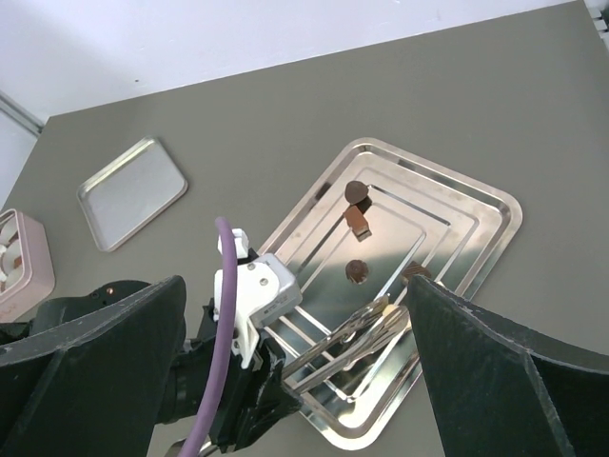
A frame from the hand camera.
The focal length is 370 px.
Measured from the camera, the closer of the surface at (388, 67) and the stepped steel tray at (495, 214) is the stepped steel tray at (495, 214).
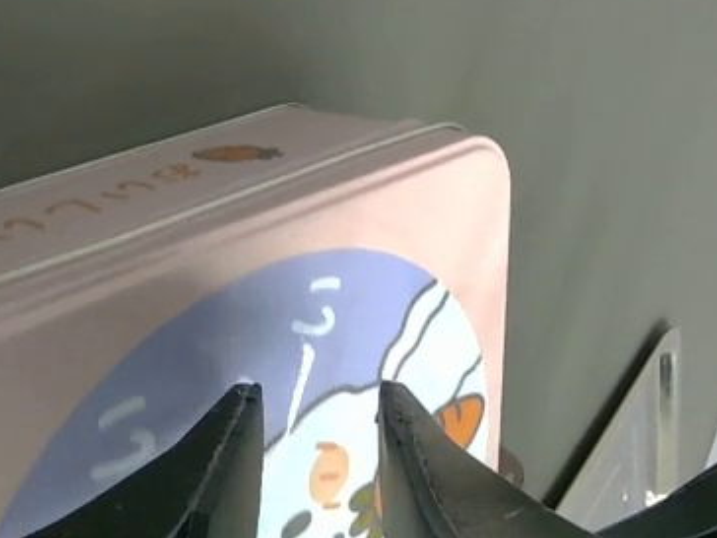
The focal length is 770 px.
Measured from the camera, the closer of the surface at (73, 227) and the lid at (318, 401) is the surface at (73, 227).
